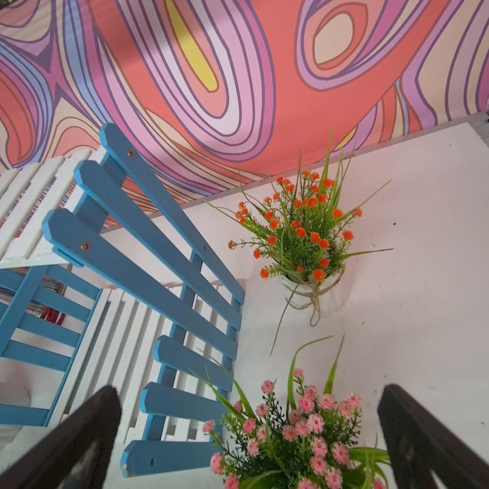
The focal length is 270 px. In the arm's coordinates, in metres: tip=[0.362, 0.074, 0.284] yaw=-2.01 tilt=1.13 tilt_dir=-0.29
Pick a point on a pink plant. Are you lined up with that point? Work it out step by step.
Pink plant: at (318, 462)
Spot straight below the gripper: (307, 431)
Offset right in the picture ≈ 0.005 m
Offset up in the picture ≈ -0.015 m
Picture right, in the arm's axes = (cos(yaw), sin(yaw)) = (cos(-2.01), sin(-2.01)) = (-0.425, -0.905)
Picture up, in the arm's axes = (-sin(yaw), cos(yaw)) = (0.905, -0.425)
Move = offset right × picture right + offset up × picture up = 0.005 × (-0.425, -0.905) + (-0.015) × (0.905, -0.425) = (-0.016, 0.002) m
Target = tip + move = (0.362, 0.074) + (-0.016, 0.002) = (0.346, 0.076) m
Length of the move = √((-0.016)² + 0.002²) = 0.016 m
Lined up (within 0.02 m)? 0.016 < 0.02, so yes
